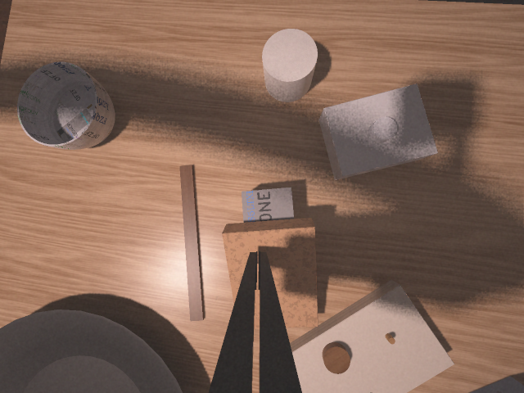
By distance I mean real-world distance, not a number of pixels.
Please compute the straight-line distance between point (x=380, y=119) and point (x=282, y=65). 89 mm
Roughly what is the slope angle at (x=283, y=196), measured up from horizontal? 0°
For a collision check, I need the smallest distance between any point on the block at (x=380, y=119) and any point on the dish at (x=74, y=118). 196 mm
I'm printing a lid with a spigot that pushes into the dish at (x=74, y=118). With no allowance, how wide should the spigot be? 74 mm
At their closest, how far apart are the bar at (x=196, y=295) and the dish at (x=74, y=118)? 77 mm
